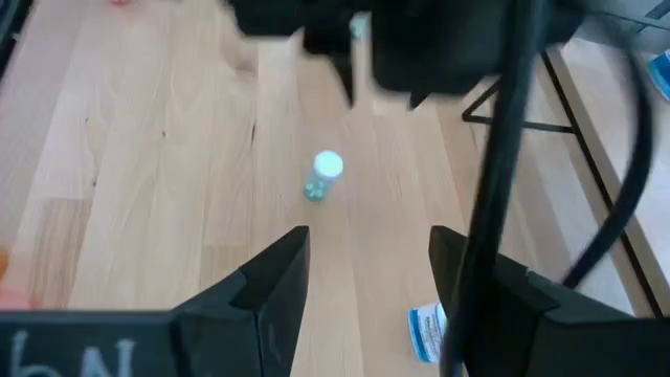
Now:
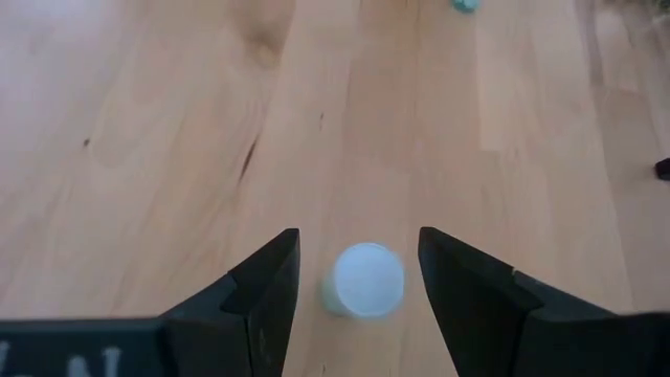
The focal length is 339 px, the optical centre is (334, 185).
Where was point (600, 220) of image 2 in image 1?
[436, 144]
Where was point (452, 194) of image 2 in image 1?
[362, 139]
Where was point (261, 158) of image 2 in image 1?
[260, 133]
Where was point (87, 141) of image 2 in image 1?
[164, 132]
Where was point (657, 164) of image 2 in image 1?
[462, 114]
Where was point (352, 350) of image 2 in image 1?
[326, 215]
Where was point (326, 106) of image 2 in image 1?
[288, 102]
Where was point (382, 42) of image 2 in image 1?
[312, 62]
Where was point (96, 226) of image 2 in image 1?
[183, 176]
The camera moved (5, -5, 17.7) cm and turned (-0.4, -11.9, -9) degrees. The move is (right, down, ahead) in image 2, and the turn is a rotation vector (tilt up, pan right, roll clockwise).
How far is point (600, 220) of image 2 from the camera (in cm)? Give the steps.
Match in image 1: (436, 144)
Lens distortion: small
Corrected for the turn = (436, 144) rotated by (0.4, 11.9, 9) degrees = (525, 162)
Disparity in x = 525 - 600 = -75 px
Pixels from centre = 525 - 334 = 191 px
Depth = (focal length * move right - pixels from centre * move ahead) / disparity = (339 * 5 - 191 * 17.7) / (-75) = (1695 - 3380.7) / (-75) = -1685.7 / (-75) = 22.5 cm
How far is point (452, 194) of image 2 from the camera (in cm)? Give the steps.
Match in image 1: (362, 139)
Lens distortion: small
Corrected for the turn = (362, 139) rotated by (0.4, 11.9, 9) degrees = (442, 145)
Disparity in y = 145 - 194 = -49 px
Pixels from centre = 145 - 185 = -40 px
Depth = (focal length * move down - pixels from centre * move ahead) / disparity = (339 * (-5) - (-40) * 17.7) / (-49) = (-1695 - (-708)) / (-49) = -987 / (-49) = 20.1 cm
